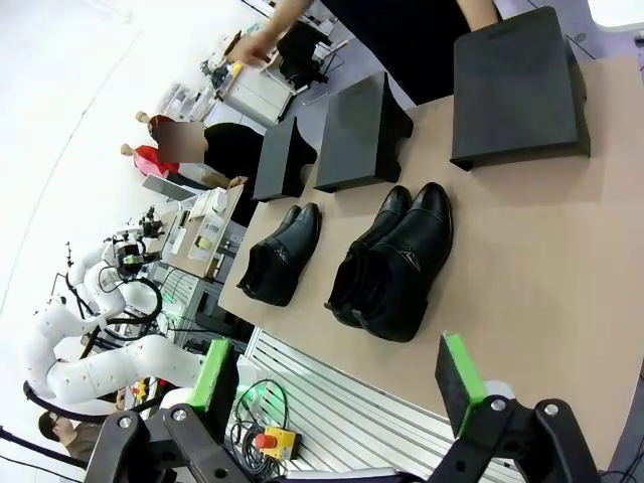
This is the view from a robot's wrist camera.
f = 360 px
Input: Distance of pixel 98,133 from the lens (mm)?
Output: 4202 millimetres.
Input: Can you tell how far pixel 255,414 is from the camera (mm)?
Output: 997 millimetres.
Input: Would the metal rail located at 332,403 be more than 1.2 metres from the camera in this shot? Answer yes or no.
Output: No.
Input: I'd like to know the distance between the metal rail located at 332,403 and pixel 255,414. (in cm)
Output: 32.6 centimetres.
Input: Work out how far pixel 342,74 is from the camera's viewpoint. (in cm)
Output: 367.6 centimetres.
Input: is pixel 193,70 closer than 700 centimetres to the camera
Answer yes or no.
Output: Yes.
